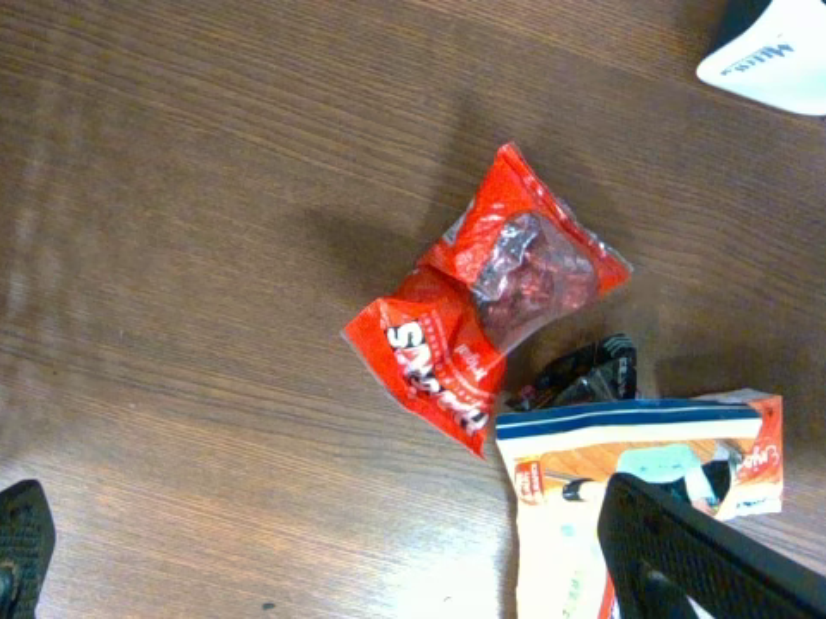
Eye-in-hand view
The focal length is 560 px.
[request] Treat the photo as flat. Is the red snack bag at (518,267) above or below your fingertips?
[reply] above
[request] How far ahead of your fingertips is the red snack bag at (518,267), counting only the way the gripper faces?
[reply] 21.7 cm
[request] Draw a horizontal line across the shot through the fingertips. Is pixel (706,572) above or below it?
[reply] below
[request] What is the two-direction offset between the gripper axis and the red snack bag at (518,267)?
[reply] right 10.4 cm, then down 4.2 cm
